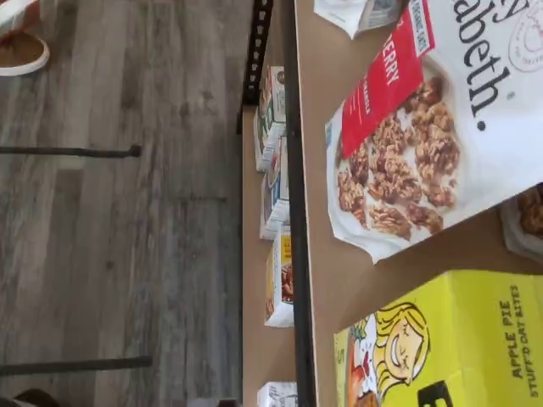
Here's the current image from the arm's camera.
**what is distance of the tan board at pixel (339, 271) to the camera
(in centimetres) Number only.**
36

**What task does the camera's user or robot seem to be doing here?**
Handling or arranging packaged food on shelves

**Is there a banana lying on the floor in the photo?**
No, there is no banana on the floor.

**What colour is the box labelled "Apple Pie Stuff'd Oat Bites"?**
The box is bright yellow.

